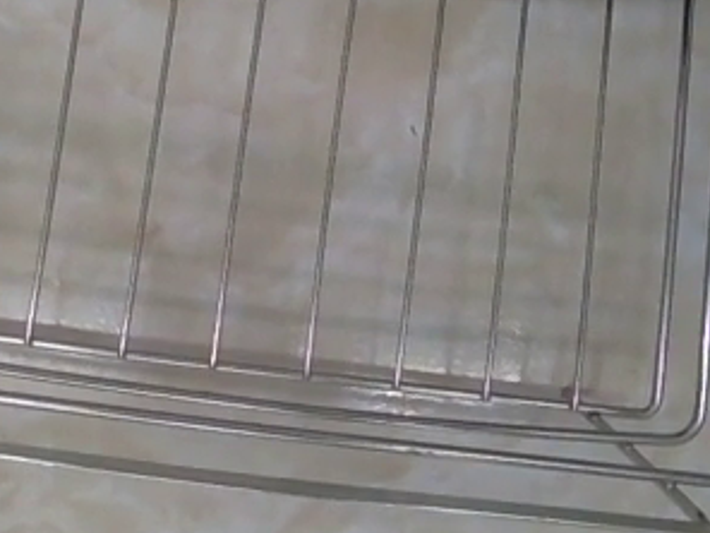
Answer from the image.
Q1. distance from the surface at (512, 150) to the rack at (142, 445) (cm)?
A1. About 16.7 centimeters, straight-line.

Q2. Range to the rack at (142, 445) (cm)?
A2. Its depth is about 32.8 centimeters.

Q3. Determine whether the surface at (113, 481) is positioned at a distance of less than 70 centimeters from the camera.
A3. Yes

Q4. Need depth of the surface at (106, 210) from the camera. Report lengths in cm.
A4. Depth: 32.6 centimeters.

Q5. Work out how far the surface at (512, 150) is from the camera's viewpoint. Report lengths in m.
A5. Maybe 0.344 meters.

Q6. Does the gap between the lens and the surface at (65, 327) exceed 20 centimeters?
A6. Yes

